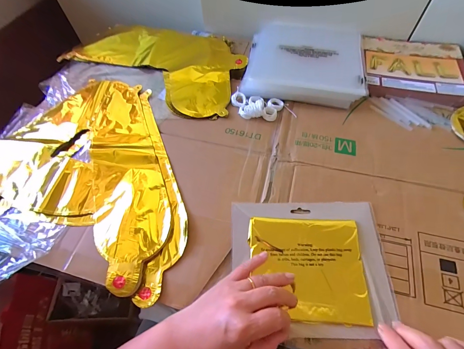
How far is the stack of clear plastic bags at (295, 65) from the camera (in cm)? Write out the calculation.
Endpoints: (243, 76), (367, 92)
True size ≈ 25.6 cm
Apparent size = √((367 − 243)² + (92 − 76)²) = 125 px
Focal length ≈ 250 px
Distance from the camera = focal length × true size / apparent size = 250 × 25.6 / 125 = 51.2 cm
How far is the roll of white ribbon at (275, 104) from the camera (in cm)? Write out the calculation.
Endpoints: (268, 100), (283, 108)
True size ≈ 3.1 cm
Apparent size = √((283 − 268)² + (108 − 100)²) = 17 px
Distance from the camera = focal length × true size / apparent size = 250 × 3.1 / 17 = 45.6 cm
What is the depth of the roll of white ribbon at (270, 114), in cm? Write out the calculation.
Endpoints: (269, 106), (269, 121)
True size ≈ 2.7 cm
Apparent size = 121 − 106 = 15 px
Distance from the camera = focal length × true size / apparent size = 250 × 2.7 / 15 = 45.0 cm
